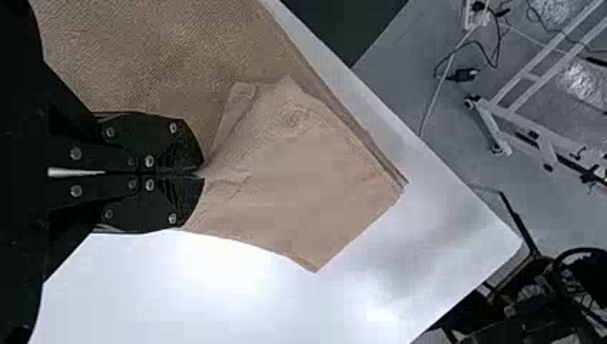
What's the depth to the surface at 298,50?
0.29 meters or so.
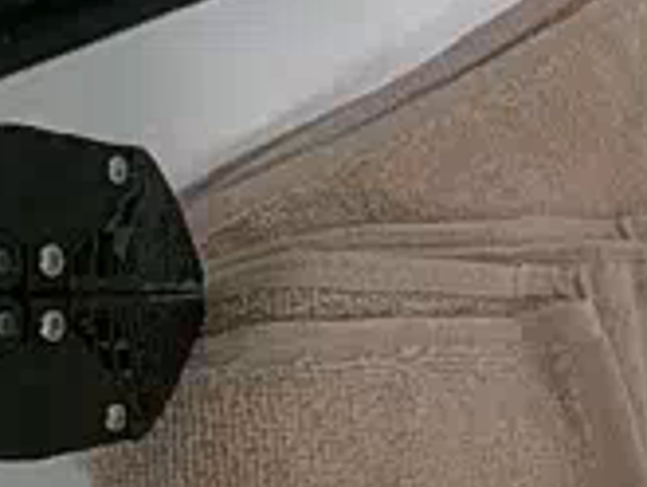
What's the depth to the surface at 147,104?
0.25 meters or so.
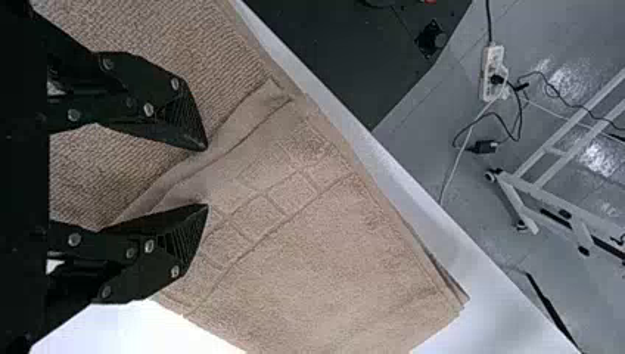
What's the depth to the power strip at 491,71?
1.18 meters or so.
